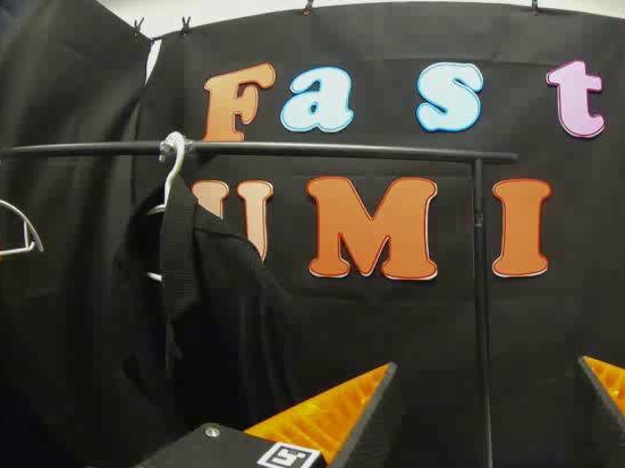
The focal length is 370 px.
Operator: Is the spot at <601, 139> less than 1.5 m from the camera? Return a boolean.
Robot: true
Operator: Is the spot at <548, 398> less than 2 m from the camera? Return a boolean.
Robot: true
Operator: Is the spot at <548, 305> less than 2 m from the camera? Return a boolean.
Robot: true
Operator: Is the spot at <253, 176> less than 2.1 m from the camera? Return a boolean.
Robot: true
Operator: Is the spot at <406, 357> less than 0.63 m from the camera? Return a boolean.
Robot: false
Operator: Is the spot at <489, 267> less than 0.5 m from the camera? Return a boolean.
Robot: false
